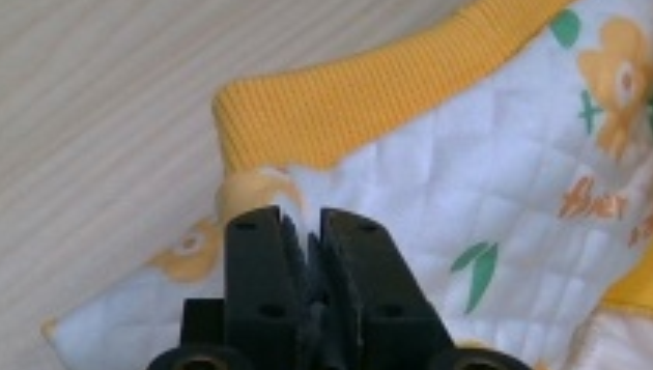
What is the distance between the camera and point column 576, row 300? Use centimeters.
17.2 centimeters

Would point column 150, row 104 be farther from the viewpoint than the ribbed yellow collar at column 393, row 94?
yes

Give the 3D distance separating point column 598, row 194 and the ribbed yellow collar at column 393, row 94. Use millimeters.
55 millimeters

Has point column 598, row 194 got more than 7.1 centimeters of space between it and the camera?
yes

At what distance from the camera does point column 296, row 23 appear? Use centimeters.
25.8 centimeters

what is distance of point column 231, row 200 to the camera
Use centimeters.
12.3 centimeters

